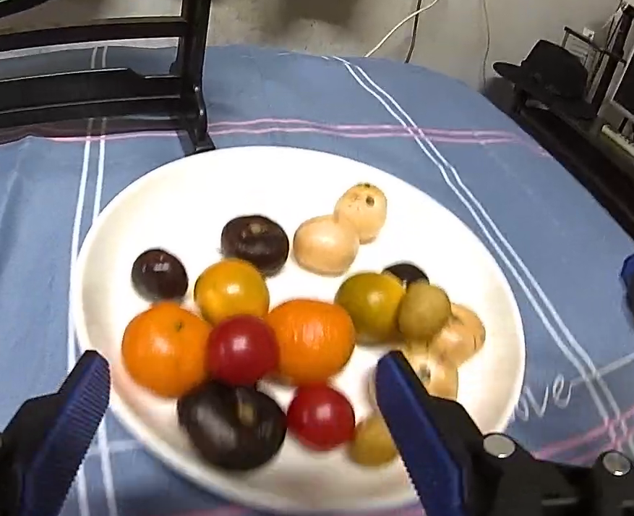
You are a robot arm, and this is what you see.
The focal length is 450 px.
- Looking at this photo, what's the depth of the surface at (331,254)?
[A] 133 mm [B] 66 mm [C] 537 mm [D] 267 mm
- D
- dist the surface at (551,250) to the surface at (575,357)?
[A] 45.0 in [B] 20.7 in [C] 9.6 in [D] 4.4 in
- D
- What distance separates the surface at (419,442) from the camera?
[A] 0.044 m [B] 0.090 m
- B
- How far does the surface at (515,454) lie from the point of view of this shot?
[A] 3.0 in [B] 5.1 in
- A
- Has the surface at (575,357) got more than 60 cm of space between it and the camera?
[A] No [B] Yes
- A
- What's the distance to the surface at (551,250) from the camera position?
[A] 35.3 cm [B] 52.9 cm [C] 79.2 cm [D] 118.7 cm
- A
